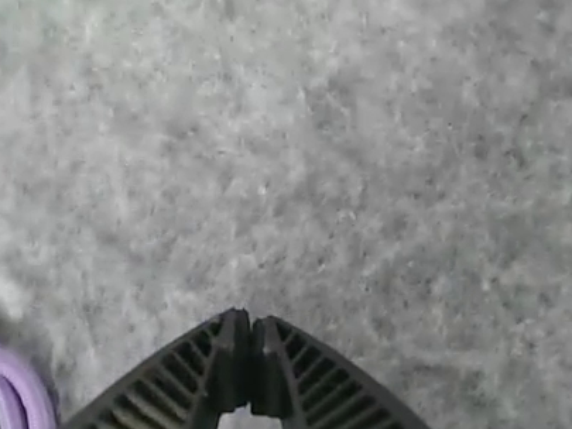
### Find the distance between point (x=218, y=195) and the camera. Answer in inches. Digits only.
5.7

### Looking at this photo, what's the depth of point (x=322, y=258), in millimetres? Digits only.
140

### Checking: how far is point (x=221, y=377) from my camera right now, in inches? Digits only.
4.4

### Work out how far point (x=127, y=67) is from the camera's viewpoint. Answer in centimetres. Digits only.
15.0

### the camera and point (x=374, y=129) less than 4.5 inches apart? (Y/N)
N

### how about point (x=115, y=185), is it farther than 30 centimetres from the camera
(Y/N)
N

